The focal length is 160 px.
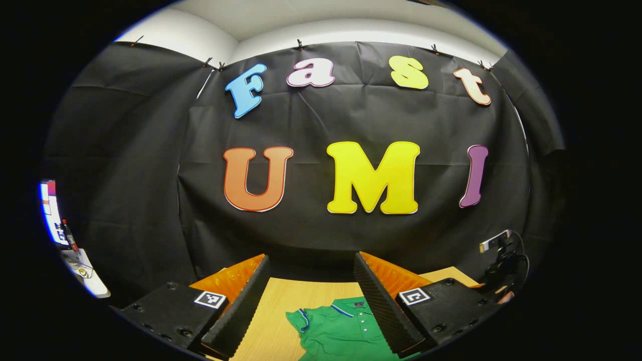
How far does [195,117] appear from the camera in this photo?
460 millimetres

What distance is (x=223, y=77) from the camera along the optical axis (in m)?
0.469

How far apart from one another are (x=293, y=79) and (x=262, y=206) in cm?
50.0

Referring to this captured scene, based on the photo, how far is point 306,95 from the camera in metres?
0.450

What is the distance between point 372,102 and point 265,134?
0.365 metres

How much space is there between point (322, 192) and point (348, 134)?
0.686 feet

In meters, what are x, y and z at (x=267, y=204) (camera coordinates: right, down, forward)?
(-0.162, 0.078, 0.473)

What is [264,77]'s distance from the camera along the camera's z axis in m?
0.463

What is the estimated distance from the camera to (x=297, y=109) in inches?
18.02

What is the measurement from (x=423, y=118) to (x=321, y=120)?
348 millimetres

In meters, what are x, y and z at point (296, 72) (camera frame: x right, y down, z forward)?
(-0.084, -0.447, 0.444)

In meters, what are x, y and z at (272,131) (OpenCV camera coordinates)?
(-0.152, -0.186, 0.472)

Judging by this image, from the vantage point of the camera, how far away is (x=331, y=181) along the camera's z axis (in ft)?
1.514

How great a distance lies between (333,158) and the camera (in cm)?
45.9

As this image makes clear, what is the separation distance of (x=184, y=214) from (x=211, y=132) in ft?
1.253

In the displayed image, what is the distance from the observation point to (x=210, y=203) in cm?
48.2

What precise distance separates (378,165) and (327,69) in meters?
0.423

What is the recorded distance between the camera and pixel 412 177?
0.437 meters
